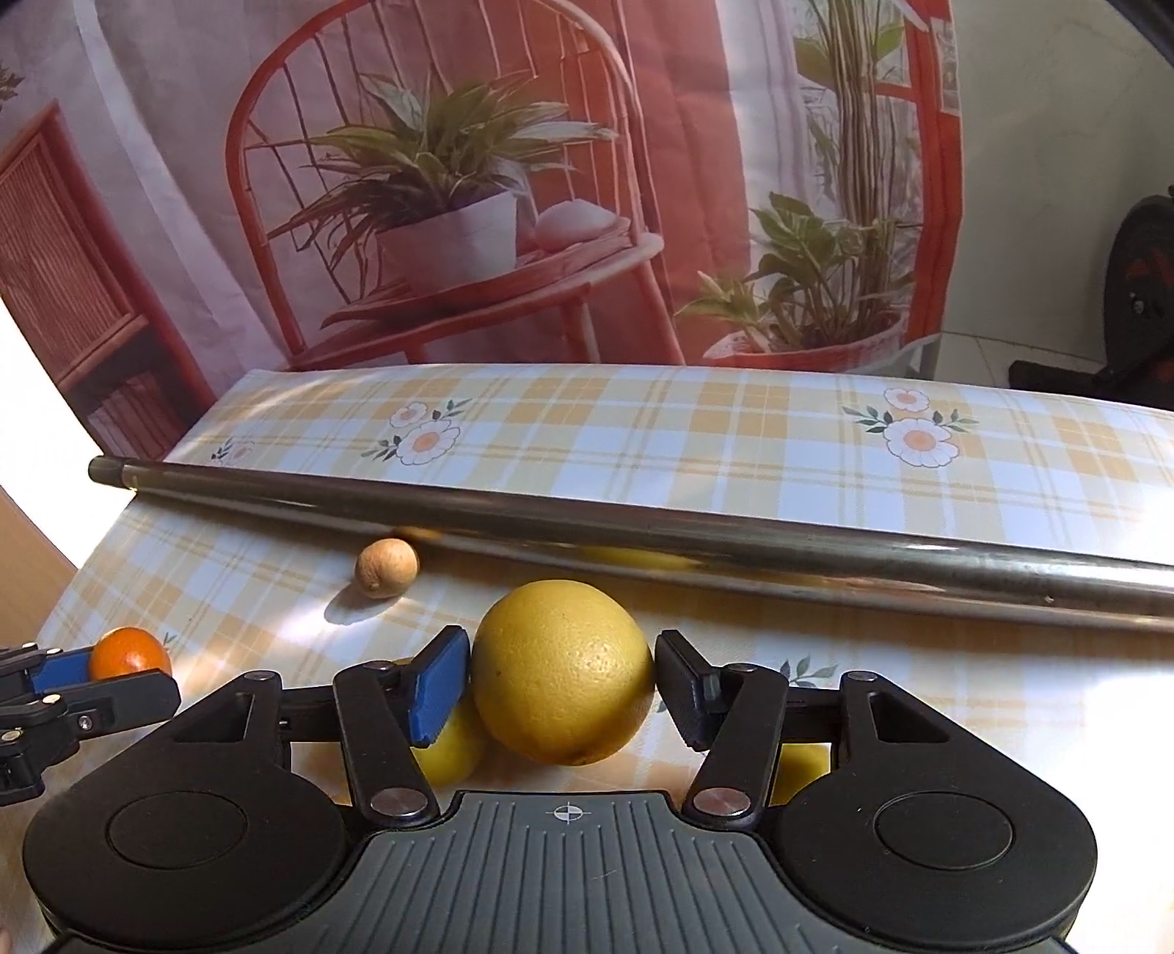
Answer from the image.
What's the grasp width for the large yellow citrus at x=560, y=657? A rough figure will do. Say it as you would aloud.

forty-four millimetres

